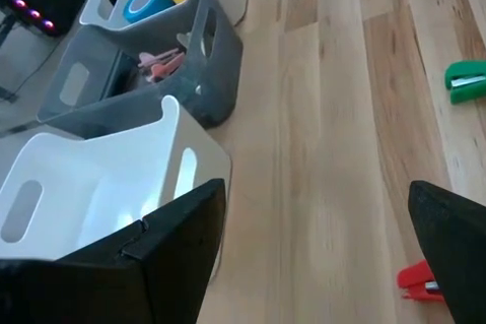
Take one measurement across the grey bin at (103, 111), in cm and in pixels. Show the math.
Physical span ≈ 20.3 cm
Opposite edges: (46, 122), (236, 36)
Span in the image = sqrt((236 - 46)^2 + (122 - 36)^2) = 209 px
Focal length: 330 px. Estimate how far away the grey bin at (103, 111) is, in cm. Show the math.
Distance from the camera = focal length * physical span / span in the image = 330 * 20.3 / 209 = 32.1 cm
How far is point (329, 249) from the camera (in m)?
0.226
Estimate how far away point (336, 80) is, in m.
0.290
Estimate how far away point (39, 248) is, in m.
0.303
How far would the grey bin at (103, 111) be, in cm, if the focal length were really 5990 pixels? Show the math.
Distance from the camera = focal length * physical span / span in the image = 5990 * 20.3 / 209 = 581.8 cm
